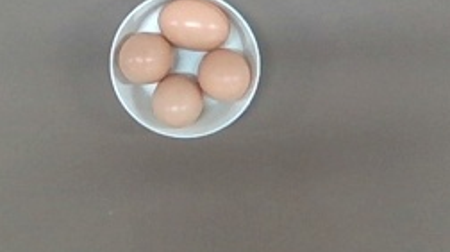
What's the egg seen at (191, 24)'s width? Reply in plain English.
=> Looks like 3.8 centimetres.
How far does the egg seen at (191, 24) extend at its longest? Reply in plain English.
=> Best guess, 5.5 centimetres.
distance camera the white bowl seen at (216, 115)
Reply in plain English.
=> The depth is 56.4 centimetres.
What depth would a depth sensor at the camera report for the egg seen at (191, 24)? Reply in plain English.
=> I'd say 54.4 centimetres.
